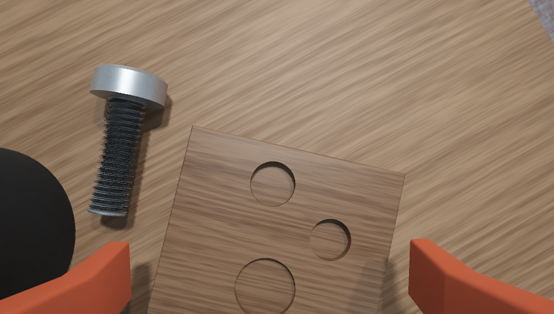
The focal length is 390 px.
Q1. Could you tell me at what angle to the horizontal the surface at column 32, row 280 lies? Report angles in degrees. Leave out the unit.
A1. 89

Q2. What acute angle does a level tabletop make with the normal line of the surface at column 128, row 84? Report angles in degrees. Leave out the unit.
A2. 73

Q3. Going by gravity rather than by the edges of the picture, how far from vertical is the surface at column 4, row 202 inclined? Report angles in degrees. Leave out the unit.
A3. 1

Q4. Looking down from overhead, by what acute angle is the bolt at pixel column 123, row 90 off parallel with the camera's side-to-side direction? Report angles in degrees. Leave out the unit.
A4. 81

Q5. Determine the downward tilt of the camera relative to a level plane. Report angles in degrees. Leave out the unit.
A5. 86

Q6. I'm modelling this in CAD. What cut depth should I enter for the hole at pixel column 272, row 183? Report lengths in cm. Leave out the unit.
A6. 0.6

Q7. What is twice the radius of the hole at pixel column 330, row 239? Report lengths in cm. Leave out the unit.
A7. 1.9

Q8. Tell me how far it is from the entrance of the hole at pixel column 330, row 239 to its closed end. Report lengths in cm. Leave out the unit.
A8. 0.6

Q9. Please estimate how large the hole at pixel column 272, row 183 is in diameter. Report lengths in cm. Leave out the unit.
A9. 2.0

